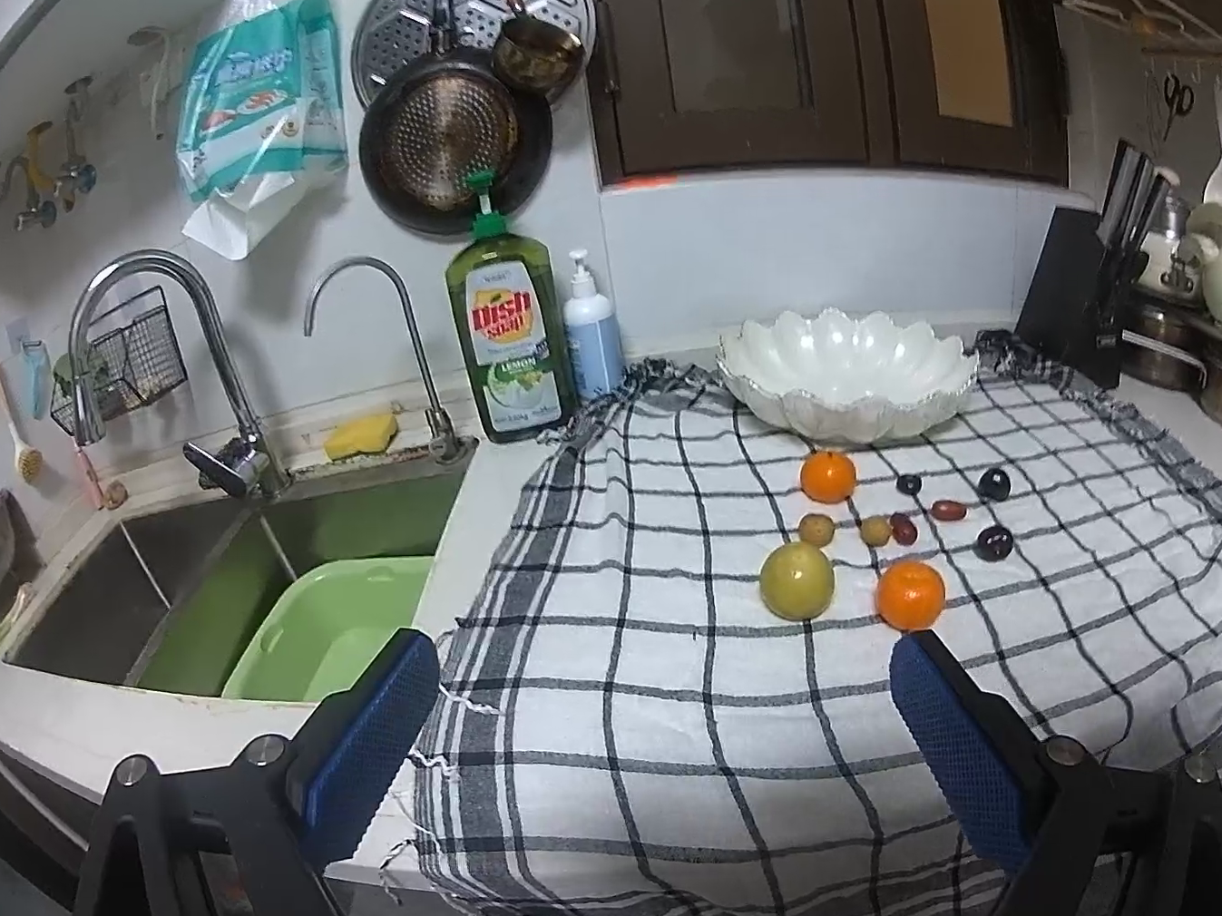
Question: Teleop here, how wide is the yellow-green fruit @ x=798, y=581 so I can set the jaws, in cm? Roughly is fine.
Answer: ~5cm

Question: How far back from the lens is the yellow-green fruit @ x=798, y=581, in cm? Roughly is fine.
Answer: ~33cm

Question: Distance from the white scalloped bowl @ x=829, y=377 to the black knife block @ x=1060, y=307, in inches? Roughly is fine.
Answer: ~14in

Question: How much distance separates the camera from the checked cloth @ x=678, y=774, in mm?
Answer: ~259mm

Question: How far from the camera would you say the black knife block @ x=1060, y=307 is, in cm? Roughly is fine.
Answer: ~58cm

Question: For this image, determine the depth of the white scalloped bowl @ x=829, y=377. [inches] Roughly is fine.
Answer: ~26in

